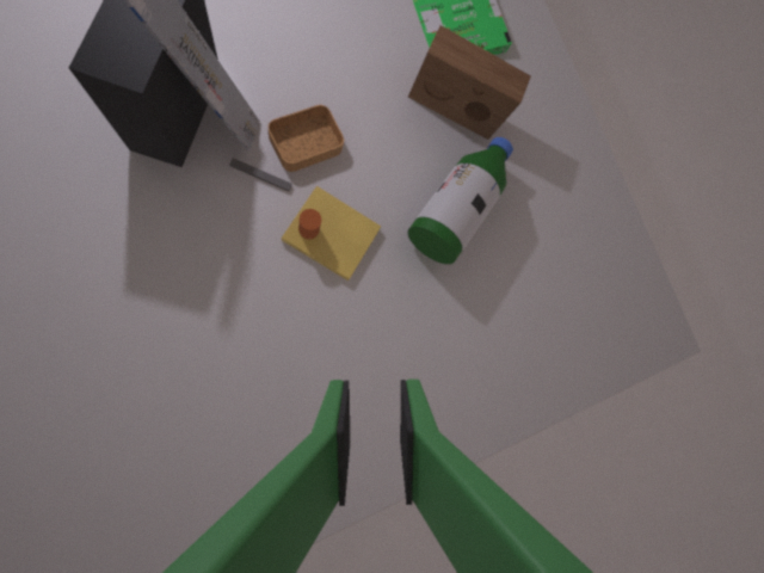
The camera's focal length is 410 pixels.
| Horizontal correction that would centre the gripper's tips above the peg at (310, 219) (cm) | 17 |
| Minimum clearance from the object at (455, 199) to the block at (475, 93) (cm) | 2 |
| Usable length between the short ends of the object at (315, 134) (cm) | 8 |
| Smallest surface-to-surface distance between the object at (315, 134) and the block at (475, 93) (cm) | 11 |
